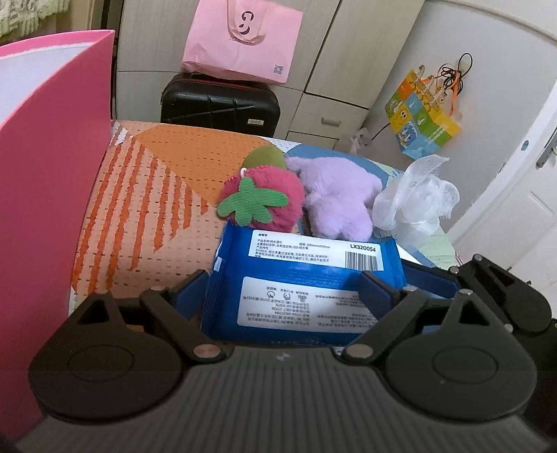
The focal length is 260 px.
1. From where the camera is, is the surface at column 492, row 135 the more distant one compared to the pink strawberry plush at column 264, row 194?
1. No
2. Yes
2
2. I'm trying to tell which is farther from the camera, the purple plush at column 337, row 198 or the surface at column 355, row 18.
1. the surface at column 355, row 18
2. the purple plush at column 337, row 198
1
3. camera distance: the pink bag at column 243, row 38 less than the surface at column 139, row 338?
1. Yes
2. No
2
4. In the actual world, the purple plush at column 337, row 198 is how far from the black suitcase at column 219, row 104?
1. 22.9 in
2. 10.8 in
1
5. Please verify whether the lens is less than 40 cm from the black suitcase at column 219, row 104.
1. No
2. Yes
1
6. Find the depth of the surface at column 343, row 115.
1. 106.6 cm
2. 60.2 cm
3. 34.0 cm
1
